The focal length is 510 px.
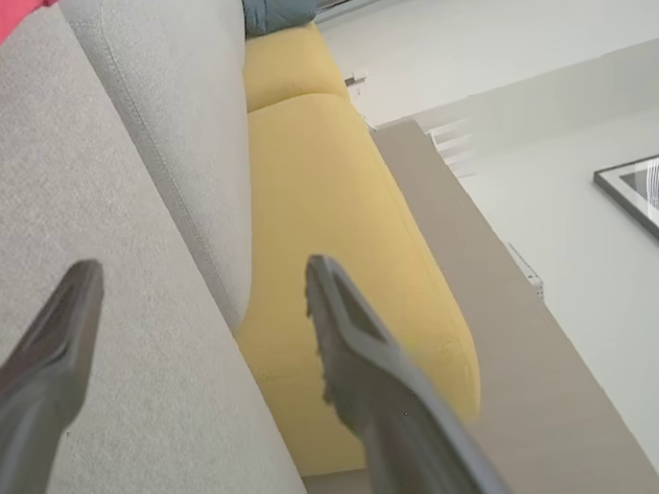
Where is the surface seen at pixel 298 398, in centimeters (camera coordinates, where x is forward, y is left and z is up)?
(84.4, 5.2, -24.5)

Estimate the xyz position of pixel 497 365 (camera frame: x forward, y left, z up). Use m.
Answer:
(1.143, -0.328, -0.237)

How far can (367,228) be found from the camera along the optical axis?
3.484ft

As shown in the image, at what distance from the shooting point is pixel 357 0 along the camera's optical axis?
3.592 m

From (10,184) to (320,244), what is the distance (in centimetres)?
83.1

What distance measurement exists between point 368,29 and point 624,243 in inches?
75.38

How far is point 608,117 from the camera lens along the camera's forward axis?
2217mm

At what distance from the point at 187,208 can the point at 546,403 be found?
2.547 ft

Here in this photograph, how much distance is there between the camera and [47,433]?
67 mm

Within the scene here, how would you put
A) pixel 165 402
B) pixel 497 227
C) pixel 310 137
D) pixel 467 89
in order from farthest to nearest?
pixel 467 89 → pixel 497 227 → pixel 310 137 → pixel 165 402

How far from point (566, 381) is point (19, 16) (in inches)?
44.21

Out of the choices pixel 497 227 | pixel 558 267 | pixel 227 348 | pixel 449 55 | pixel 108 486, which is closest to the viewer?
pixel 108 486

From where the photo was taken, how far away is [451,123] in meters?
2.109

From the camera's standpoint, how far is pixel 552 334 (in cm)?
117.6

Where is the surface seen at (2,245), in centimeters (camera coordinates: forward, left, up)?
(19.8, 14.1, 0.0)

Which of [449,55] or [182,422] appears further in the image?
[449,55]

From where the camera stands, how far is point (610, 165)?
2023 millimetres

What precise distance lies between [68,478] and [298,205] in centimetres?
98.8

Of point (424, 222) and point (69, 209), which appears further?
point (424, 222)

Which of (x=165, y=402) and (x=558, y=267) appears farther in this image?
(x=558, y=267)

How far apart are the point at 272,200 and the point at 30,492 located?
116.5 centimetres

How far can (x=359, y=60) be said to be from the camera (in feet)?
8.854

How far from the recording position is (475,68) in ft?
7.407
